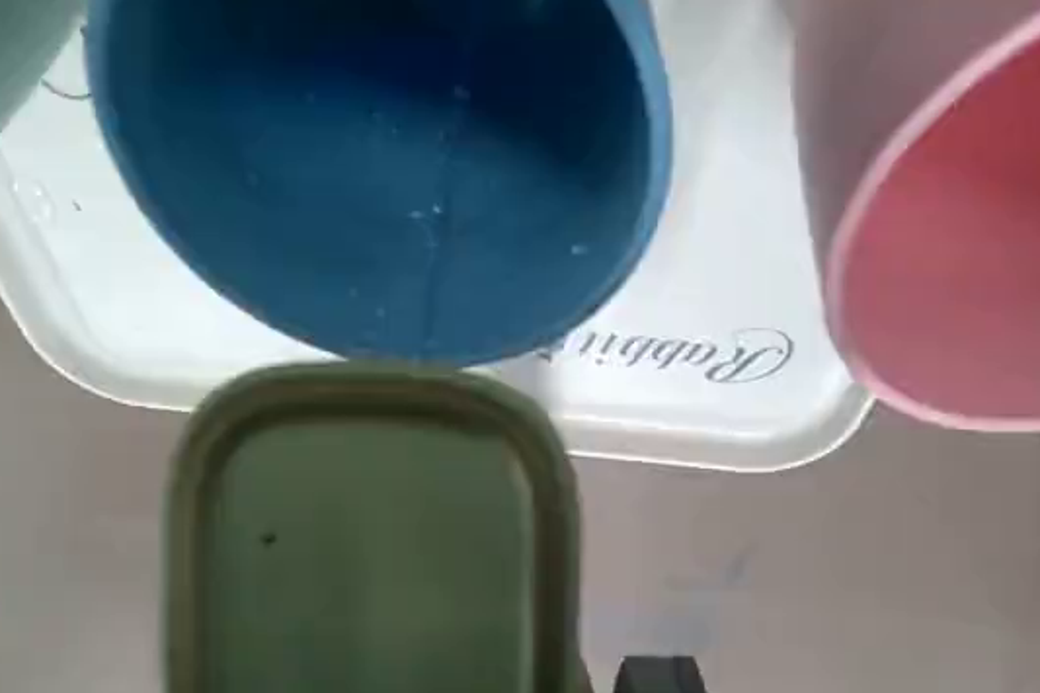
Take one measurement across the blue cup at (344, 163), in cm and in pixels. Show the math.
Actual span ≈ 7.7 cm
Edges: (116, 163), (670, 163)
Span in the image = 670 − 116 = 554 px
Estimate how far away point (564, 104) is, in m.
0.15
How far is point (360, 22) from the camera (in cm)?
16.9
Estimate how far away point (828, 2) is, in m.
0.14
